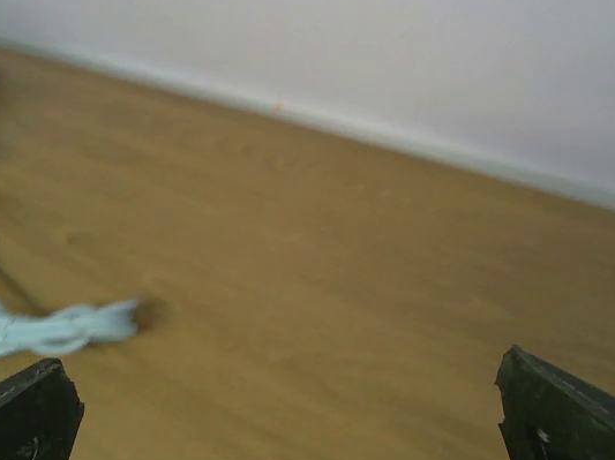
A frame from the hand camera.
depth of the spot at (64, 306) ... 37.0 centimetres
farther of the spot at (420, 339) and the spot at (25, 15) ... the spot at (25, 15)
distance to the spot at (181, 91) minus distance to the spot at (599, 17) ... 23.5 centimetres
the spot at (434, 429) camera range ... 29.3 centimetres
